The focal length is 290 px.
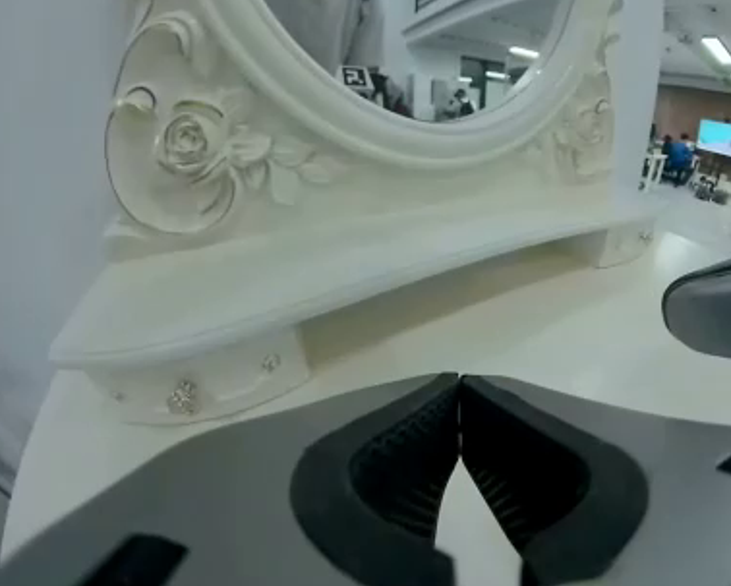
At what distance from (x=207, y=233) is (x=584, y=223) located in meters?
0.394

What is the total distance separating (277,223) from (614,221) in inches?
15.20

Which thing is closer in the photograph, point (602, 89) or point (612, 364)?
point (612, 364)

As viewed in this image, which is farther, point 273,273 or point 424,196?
point 424,196

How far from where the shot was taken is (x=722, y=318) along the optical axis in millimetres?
48

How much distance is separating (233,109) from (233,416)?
24.6 centimetres

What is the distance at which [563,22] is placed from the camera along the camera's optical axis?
23.1 cm

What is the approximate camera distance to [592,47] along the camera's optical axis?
23.3 centimetres

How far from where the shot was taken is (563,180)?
1.162 ft

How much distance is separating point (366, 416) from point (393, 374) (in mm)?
182

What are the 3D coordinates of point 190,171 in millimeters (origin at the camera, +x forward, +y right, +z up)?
(232, -153, 94)

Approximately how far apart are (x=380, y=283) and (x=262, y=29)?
22.6 centimetres

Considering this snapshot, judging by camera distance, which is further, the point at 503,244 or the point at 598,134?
the point at 598,134

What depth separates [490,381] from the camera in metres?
0.104

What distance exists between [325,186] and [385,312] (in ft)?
0.479

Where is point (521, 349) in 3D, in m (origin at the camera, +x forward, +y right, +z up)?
(0.253, 0.143, -0.059)

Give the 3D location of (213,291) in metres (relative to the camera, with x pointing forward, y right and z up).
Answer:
(0.224, -0.114, -0.001)

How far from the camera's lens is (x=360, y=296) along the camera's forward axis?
0.212 metres

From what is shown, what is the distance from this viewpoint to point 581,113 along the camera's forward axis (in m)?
0.291

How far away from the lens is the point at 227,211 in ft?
0.880

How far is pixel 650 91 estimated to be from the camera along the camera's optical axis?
1.169 feet
